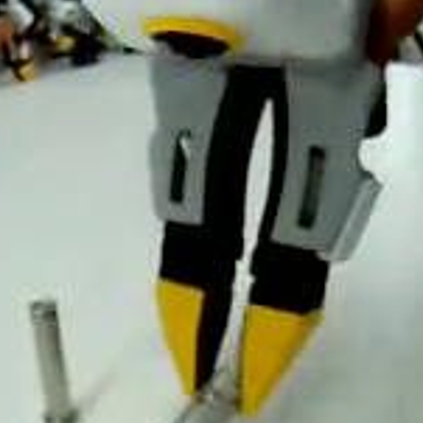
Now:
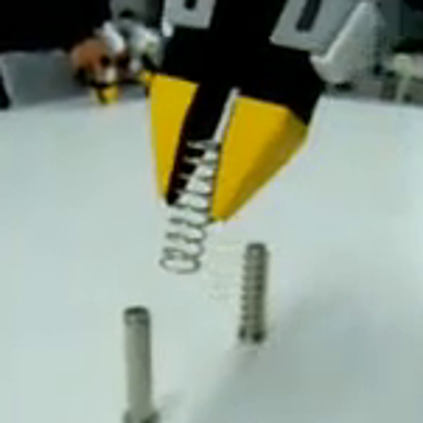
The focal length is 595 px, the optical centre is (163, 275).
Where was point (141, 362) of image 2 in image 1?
[53, 359]
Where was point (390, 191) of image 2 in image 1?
hidden
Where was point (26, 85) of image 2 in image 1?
out of view
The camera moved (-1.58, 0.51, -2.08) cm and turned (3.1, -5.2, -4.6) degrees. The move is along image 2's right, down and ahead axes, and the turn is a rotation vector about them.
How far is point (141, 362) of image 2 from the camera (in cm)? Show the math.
In image 1: (53, 359)
Lens distortion: small
Without the rotation = (53, 359) rotated by (-3.1, 5.2, 4.6) degrees = (100, 384)
Shift in x = 100 − 141 = -41 px
Pixels from centre = 100 − 163 = -63 px
Depth = (focal length × move right − pixels from centre × move ahead) ÷ shift = (595 × (-1.58) − (-63) × (-2.08)) ÷ (-41) = (-940.1 − 131.04) ÷ (-41) = -1071.14 ÷ (-41) = 26.1 cm
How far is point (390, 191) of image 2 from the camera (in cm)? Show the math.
In image 1: hidden, so can't triangulate
Depth ≈ 65.2 cm
